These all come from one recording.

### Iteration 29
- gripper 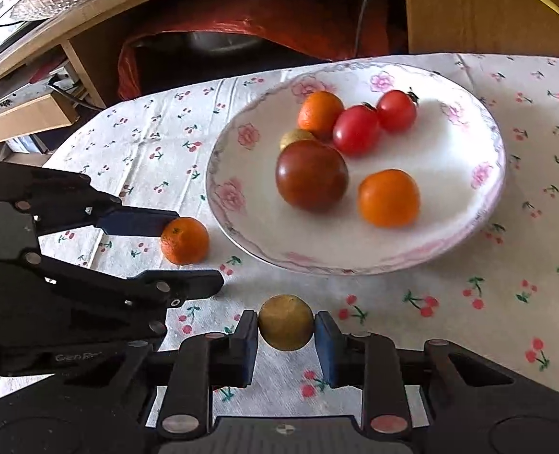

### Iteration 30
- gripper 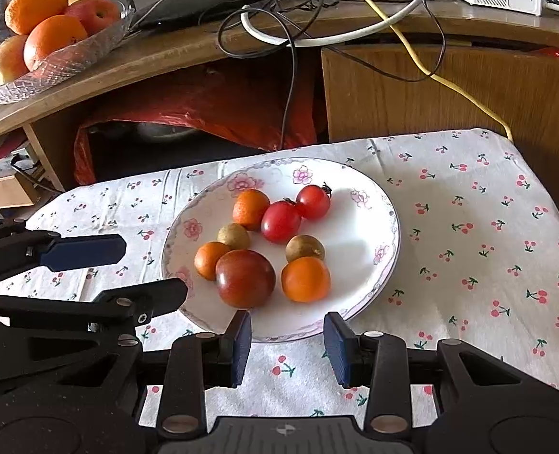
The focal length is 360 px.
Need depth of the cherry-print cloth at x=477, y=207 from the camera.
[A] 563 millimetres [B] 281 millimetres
[B] 281 millimetres
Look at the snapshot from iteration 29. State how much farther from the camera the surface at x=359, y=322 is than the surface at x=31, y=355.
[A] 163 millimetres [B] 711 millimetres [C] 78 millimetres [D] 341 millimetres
[C] 78 millimetres
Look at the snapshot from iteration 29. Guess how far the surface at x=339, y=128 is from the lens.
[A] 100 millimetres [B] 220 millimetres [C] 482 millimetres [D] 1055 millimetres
[B] 220 millimetres
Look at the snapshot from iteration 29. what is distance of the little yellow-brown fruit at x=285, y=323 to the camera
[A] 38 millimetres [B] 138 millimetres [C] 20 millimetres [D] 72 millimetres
[B] 138 millimetres
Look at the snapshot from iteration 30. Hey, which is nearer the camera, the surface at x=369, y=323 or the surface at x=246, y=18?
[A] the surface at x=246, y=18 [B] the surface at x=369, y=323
[B] the surface at x=369, y=323
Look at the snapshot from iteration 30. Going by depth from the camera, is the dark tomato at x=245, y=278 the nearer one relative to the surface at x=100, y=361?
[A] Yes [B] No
[B] No
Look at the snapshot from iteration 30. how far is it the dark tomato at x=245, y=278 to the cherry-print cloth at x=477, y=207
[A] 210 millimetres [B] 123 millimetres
[A] 210 millimetres
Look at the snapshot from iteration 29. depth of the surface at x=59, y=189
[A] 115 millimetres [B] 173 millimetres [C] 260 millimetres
[B] 173 millimetres
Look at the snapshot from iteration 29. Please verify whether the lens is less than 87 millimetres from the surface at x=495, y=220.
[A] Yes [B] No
[B] No
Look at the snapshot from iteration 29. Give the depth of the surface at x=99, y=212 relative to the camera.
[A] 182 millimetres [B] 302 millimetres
[A] 182 millimetres
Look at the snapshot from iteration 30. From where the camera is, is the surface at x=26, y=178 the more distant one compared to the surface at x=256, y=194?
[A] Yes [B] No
[A] Yes
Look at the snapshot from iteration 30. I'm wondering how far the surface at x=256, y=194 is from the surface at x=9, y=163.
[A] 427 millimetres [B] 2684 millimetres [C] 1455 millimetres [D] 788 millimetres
[A] 427 millimetres
